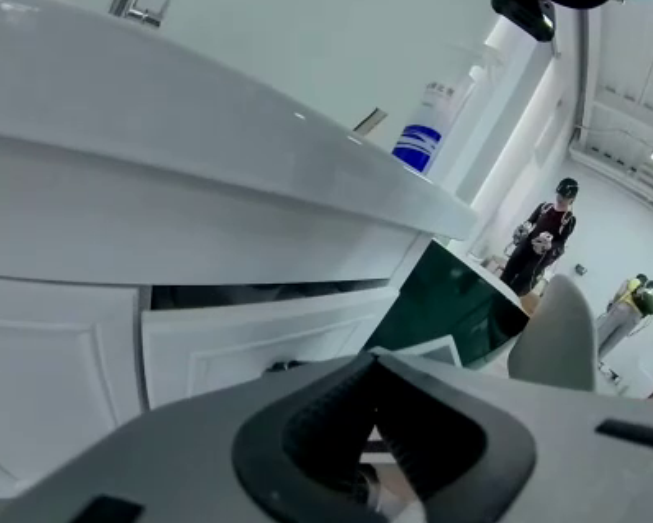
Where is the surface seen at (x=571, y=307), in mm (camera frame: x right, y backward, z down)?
(473, -340, 106)

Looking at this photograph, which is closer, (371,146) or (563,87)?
(371,146)

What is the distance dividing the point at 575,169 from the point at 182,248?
487.8 cm

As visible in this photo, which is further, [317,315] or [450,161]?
[450,161]

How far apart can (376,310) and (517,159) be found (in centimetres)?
252.9

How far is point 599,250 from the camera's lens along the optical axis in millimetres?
2404

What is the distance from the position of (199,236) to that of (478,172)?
2.203 m

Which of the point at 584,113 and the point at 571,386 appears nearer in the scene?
the point at 571,386

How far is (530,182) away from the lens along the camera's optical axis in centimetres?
232.1

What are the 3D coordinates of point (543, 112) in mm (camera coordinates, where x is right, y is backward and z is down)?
(2077, -1565, -1464)

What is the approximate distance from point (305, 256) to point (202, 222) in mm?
100

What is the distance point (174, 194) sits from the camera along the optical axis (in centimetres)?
14.1

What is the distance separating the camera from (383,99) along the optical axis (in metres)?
0.890

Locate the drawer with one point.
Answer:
[263, 345]

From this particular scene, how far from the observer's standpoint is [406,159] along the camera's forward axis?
304 mm

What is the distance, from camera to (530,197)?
2.512 metres

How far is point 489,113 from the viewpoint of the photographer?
1042 millimetres

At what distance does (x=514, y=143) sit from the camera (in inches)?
68.46

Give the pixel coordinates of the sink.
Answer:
(97, 133)
